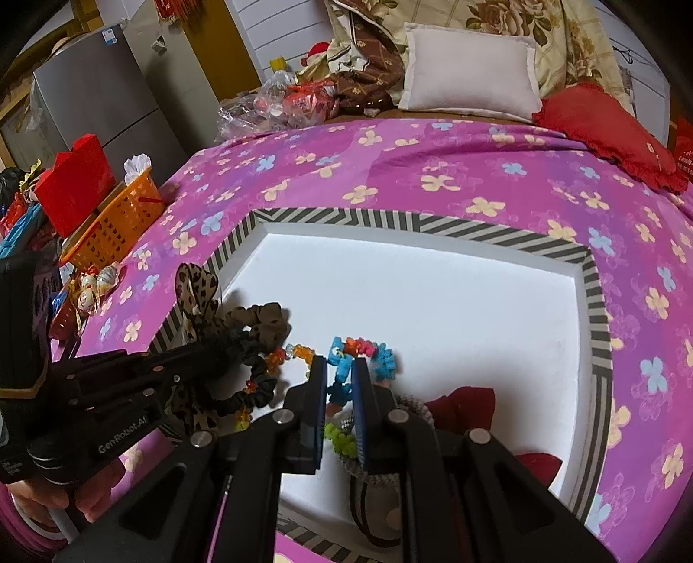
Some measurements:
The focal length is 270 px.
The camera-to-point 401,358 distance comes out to 7 inches.
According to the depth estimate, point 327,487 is 5 inches from the camera.
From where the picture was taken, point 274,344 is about 7 inches away.
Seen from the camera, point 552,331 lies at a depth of 5 inches.
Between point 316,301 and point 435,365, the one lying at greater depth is point 316,301.
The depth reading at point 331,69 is 24 inches.
